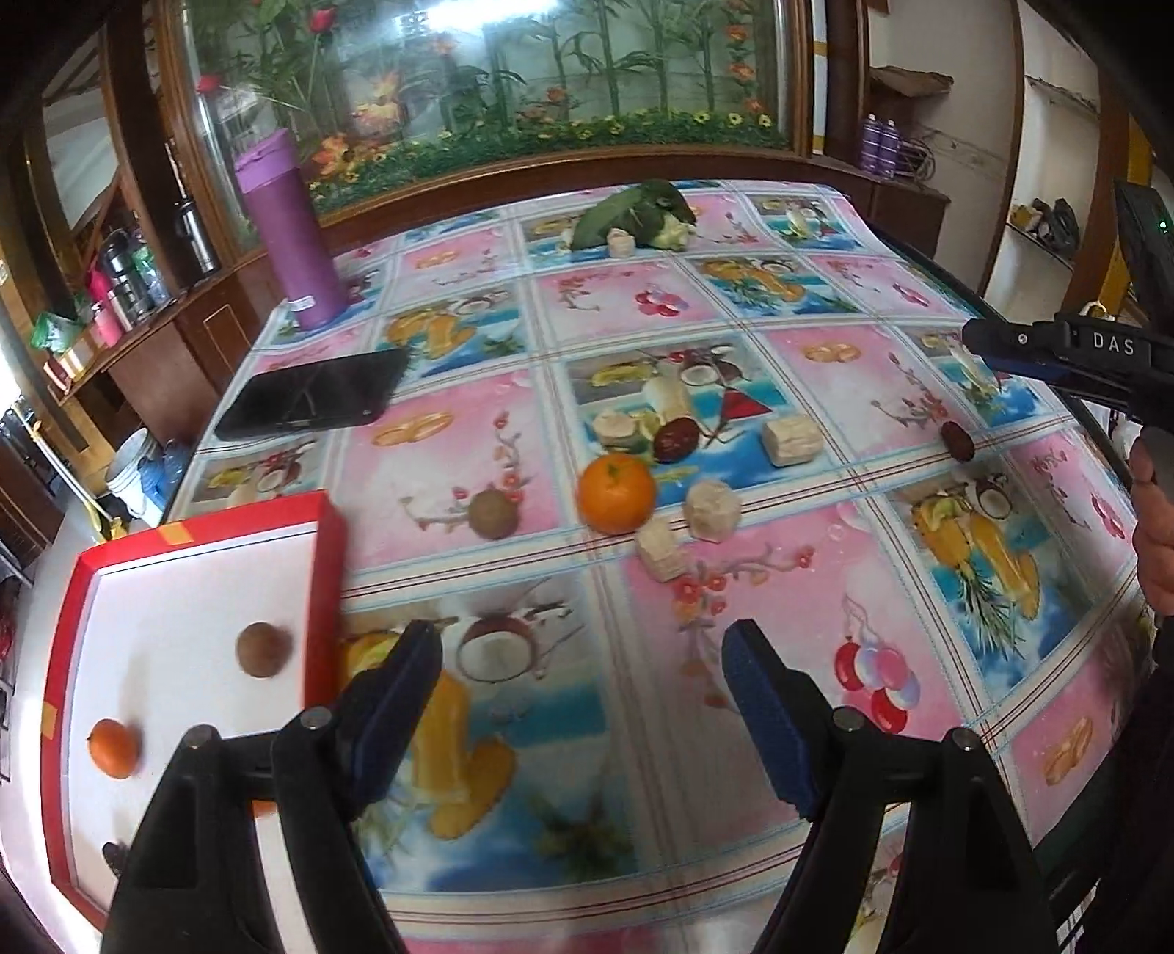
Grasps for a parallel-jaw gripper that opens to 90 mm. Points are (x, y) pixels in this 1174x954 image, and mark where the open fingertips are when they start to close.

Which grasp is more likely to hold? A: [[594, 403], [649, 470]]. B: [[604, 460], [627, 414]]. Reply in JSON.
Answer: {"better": "B", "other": "blocked"}

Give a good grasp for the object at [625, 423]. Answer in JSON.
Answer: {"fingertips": [[587, 461], [641, 412]]}

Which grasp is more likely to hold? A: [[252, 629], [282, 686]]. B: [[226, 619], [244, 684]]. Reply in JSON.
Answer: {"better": "A", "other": "slips"}

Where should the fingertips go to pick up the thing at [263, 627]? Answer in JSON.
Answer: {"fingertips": [[243, 686], [293, 622]]}

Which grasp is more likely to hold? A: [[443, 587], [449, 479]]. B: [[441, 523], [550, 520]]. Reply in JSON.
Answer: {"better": "B", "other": "misses"}

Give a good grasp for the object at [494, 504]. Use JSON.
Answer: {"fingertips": [[451, 542], [537, 498]]}

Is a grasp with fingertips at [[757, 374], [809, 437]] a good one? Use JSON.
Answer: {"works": false, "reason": "finger_hits_object"}

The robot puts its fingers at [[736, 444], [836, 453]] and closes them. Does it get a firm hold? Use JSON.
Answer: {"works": true}

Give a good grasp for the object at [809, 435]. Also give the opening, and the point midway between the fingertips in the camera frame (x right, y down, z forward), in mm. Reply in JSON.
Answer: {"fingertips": [[719, 447], [851, 456]], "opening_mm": 76, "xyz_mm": [108, -28, 216]}

